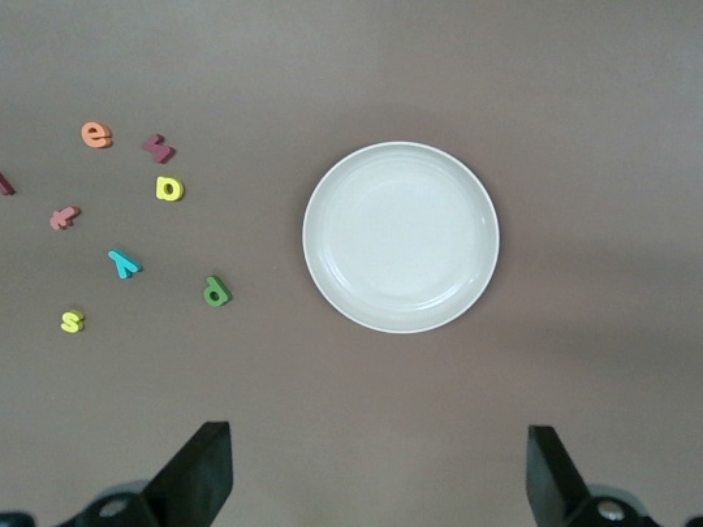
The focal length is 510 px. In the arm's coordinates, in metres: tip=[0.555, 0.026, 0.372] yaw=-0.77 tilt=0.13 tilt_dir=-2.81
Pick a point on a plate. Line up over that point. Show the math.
Plate: at (401, 221)
Where the gripper would land: (424, 228)
Gap right in the image ≈ -0.024 m
Gap up in the image ≈ 0.007 m
Image right, in the arm's axes = (cos(yaw), sin(yaw)) = (cos(-0.77), sin(-0.77)) = (0.718, -0.696)
Image up, in the arm's axes = (-sin(yaw), cos(yaw)) = (0.696, 0.718)
Move = gap right × image right + gap up × image up = -0.024 × (0.718, -0.696) + 0.007 × (0.696, 0.718) = (-0.012, 0.022) m
Goal = tip + move = (0.555, 0.026) + (-0.012, 0.022) = (0.543, 0.048) m
Distance to move = √((-0.012)² + 0.022²) = 0.025 m
Lined up already (within 0.02 m)? 0.025 ≥ 0.02, so no
